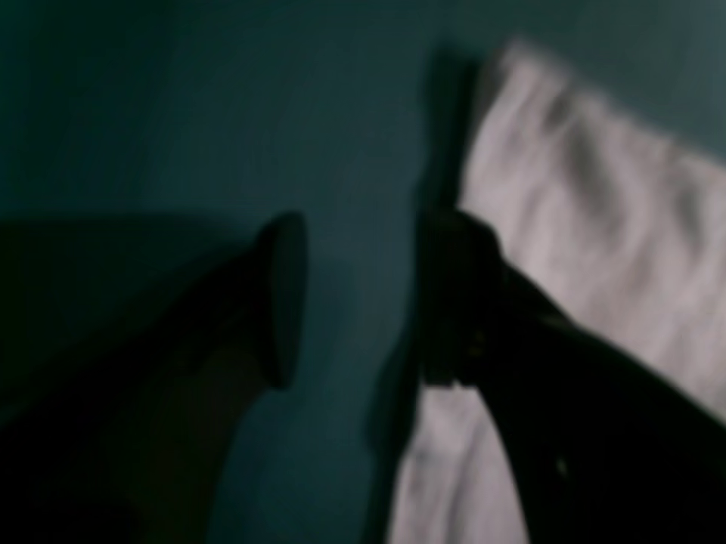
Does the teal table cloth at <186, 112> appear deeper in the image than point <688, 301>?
no
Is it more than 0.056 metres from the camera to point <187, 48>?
yes
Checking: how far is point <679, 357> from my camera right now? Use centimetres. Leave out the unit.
22.7
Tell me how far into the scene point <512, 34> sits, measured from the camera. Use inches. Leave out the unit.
6.2
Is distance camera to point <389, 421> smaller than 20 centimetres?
yes
